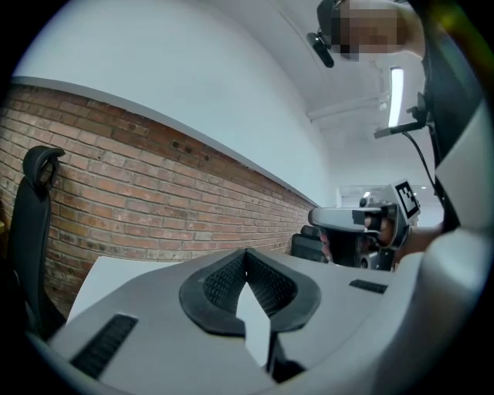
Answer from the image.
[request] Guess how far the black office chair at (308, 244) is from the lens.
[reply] The range from the camera to the black office chair at (308, 244) is 138.6 cm.
